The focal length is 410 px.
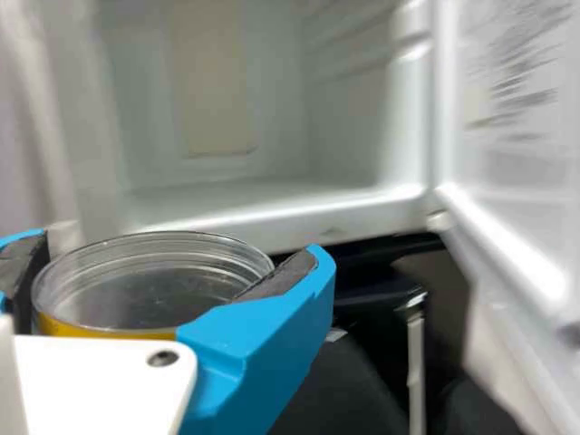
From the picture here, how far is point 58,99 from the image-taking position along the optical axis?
0.886 feet

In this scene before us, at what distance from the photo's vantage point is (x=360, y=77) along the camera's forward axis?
1.491 feet

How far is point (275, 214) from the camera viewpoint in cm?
34.1

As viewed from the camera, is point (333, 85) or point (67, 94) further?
point (333, 85)

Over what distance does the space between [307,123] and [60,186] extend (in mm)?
397

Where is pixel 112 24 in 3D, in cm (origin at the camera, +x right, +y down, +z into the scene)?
(-22.6, -24.6, 52.4)

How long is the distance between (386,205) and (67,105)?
0.844 ft

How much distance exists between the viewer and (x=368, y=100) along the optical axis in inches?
17.43

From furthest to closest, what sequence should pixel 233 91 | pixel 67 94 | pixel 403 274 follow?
1. pixel 233 91
2. pixel 403 274
3. pixel 67 94

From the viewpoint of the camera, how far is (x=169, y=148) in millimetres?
575

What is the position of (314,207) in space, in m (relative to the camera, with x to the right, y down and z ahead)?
(0.021, -0.008, 0.352)

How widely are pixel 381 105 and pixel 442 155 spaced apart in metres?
0.093

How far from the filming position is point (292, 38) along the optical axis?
22.92 inches

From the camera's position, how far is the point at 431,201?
371 millimetres

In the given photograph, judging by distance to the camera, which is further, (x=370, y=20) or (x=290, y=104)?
(x=290, y=104)

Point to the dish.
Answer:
[146,282]

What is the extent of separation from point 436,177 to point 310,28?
32.3 centimetres

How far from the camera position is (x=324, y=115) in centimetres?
55.7
